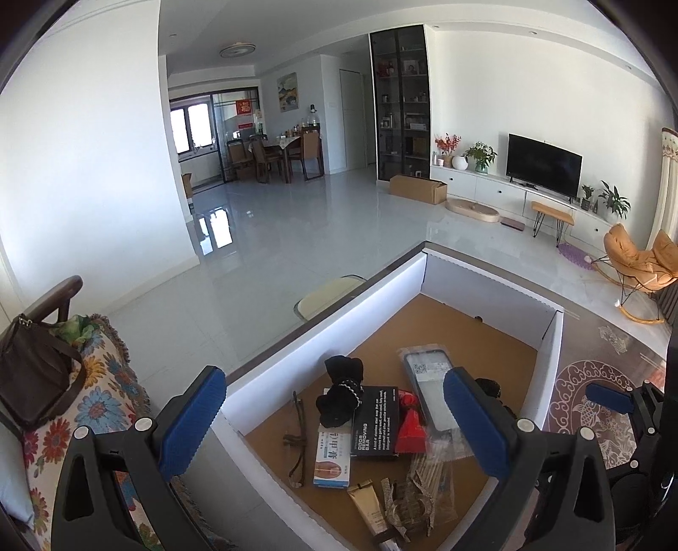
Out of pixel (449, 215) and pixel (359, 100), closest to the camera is pixel (449, 215).
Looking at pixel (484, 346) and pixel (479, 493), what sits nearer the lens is pixel (479, 493).
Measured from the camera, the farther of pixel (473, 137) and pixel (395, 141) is pixel (395, 141).
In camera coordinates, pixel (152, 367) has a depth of 106 centimeters.
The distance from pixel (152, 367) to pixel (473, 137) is 361 centimeters.
